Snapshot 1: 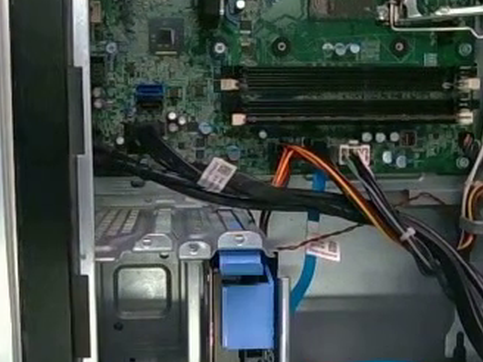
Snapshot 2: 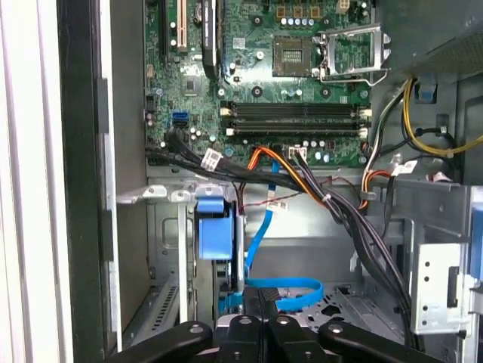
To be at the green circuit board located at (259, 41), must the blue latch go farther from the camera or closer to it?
Farther

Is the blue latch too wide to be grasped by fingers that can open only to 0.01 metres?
Yes

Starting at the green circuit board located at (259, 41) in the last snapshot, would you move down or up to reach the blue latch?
Down

